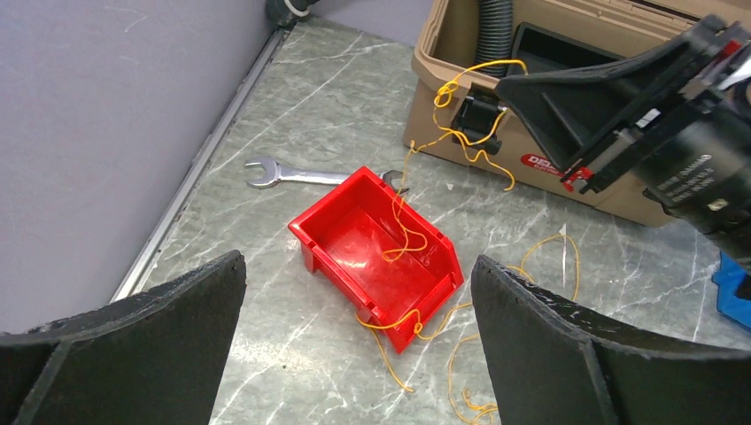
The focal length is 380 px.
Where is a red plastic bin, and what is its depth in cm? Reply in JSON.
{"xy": [348, 229], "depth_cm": 50.3}
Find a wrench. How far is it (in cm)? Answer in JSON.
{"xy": [277, 173], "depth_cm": 51.9}
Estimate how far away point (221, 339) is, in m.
0.12
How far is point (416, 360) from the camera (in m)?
0.44
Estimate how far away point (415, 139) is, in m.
0.55
